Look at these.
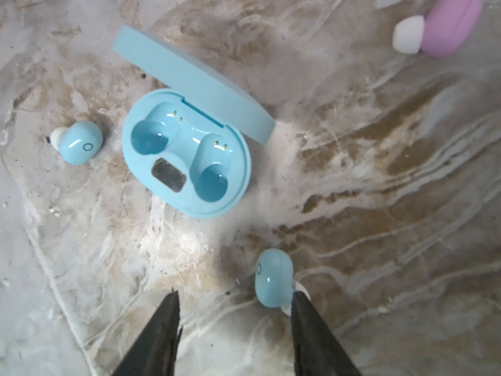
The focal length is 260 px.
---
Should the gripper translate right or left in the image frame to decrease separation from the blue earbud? Left
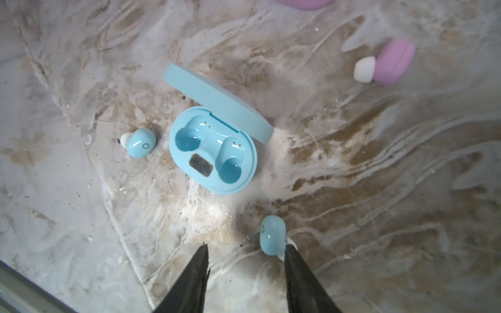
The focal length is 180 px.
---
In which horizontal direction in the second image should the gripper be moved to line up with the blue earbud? Left
